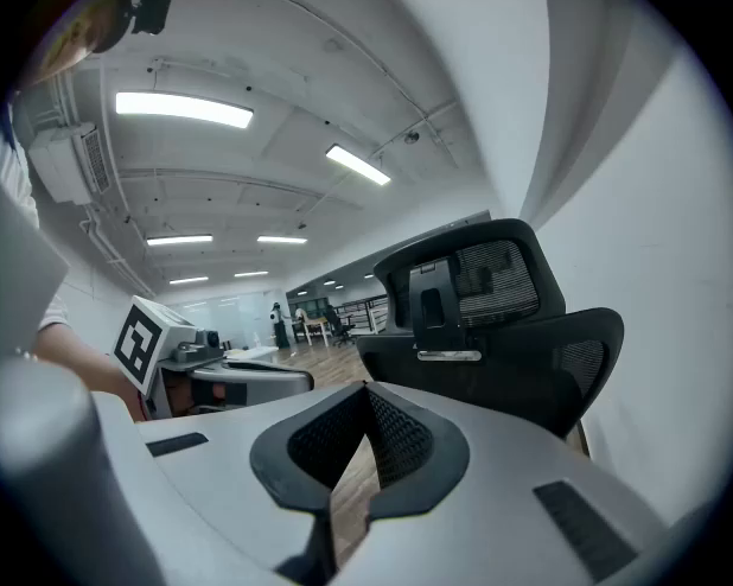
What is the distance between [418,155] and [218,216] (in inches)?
178.55

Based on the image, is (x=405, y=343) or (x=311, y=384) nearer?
(x=311, y=384)

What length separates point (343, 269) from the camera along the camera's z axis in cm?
500.0

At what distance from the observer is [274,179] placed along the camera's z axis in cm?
287.1

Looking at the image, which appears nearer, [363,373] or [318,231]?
[363,373]

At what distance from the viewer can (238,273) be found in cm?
514.5

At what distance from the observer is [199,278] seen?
4.452 meters

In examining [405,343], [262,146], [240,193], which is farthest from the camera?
[240,193]

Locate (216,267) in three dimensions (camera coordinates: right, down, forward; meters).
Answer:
(-4.918, -0.819, 4.837)

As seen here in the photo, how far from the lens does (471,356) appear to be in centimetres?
21.4

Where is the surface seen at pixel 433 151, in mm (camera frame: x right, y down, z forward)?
(1404, -2962, 3027)

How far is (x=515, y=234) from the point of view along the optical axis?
0.648 feet

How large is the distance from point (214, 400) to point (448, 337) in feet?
0.855

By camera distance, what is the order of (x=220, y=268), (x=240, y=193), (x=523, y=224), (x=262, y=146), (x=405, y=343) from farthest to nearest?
(x=220, y=268), (x=240, y=193), (x=262, y=146), (x=405, y=343), (x=523, y=224)

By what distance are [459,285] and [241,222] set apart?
489.0 cm

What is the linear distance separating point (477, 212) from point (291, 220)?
14.043ft

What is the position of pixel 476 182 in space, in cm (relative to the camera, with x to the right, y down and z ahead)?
(231.9, -233.5, 306.7)

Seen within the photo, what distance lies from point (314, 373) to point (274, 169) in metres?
3.690

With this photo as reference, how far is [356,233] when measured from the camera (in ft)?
14.776

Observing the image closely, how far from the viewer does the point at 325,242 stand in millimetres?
5062

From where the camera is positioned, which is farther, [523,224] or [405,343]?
[405,343]

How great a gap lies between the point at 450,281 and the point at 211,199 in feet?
14.539

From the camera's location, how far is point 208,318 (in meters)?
4.365
